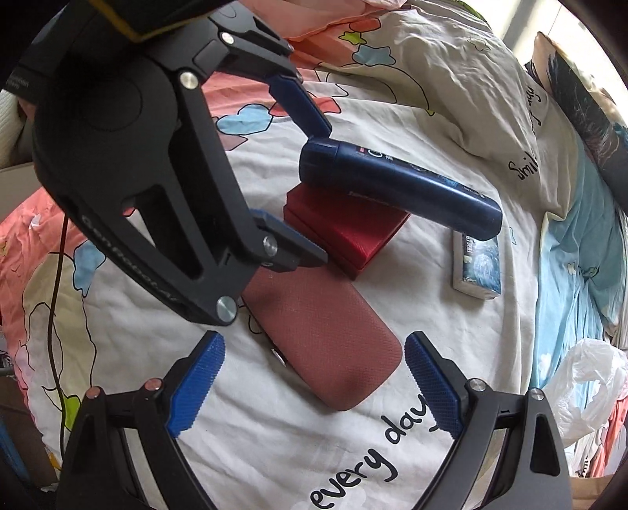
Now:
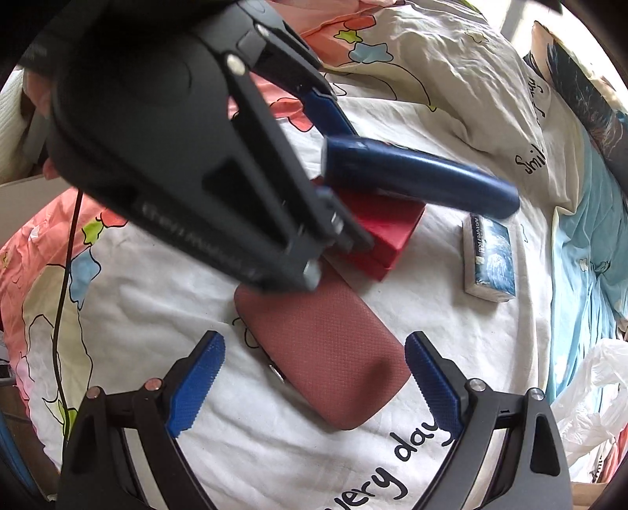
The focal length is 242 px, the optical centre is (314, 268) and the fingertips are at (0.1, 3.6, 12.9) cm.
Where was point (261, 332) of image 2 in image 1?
[264, 318]
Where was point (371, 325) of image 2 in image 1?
[365, 314]
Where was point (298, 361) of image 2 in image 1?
[298, 346]
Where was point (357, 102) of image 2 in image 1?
[358, 104]
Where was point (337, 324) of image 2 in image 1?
[333, 312]
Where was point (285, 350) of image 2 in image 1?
[286, 335]
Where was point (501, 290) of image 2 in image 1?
[487, 288]
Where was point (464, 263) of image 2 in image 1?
[453, 260]
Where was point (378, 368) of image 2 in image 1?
[370, 354]
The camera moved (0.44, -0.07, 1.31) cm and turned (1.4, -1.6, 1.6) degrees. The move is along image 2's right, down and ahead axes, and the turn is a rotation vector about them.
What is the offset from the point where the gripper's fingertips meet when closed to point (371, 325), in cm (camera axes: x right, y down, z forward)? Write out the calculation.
Match in image 1: (365, 314)
Lens distortion: small
With the camera's turn undone = (365, 314) rotated by (-1.4, 1.6, -1.6) degrees = (374, 319)
Disparity in y = 319 - 325 = -6 px, too small to triangulate
Estimated depth ≈ 13.0 cm
Right of the camera ≈ 3.2 cm
Down from the camera ≈ 3.2 cm
Offset = (right, down, depth) - fingertips = (3.2, 3.2, 13.0) - (0.1, 3.6, 12.9) = (3.1, -0.4, 0.1) cm
Between the fingers? maybe
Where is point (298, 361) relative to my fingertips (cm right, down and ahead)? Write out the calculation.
Match in image 1: (298, 346)
Lens distortion: small
With the camera's turn undone = (298, 346) rotated by (-1.4, 1.6, -1.6) degrees = (307, 353)
Disparity in x = 307 - 298 = 9 px, too small to triangulate
Estimated depth ≈ 12.1 cm
Right of the camera ≈ -0.8 cm
Down from the camera ≈ 5.0 cm
Offset = (right, down, depth) - fingertips = (-0.8, 5.0, 12.1) - (0.1, 3.6, 12.9) = (-0.9, 1.4, -0.8) cm
Between the fingers? maybe
